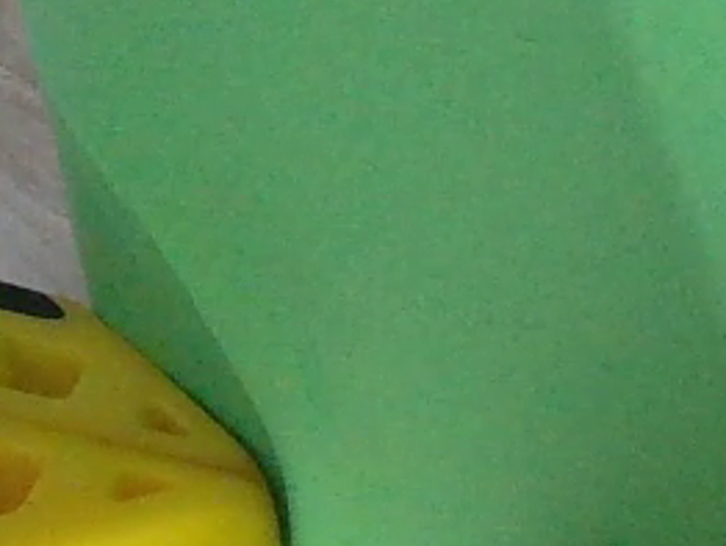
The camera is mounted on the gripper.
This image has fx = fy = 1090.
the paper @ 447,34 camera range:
3.2 inches
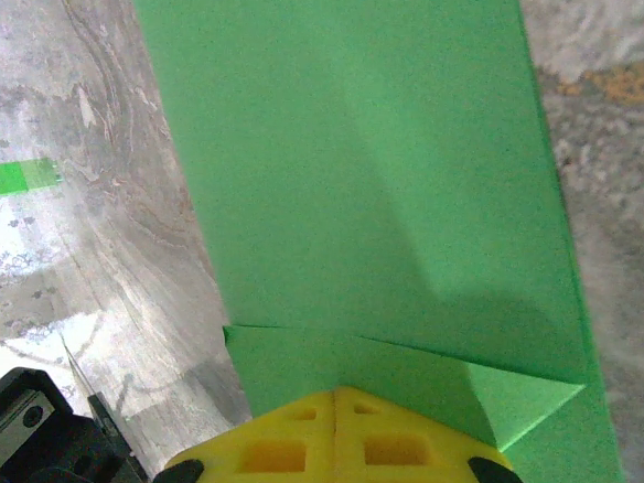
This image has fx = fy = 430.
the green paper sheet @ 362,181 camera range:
2.8 inches
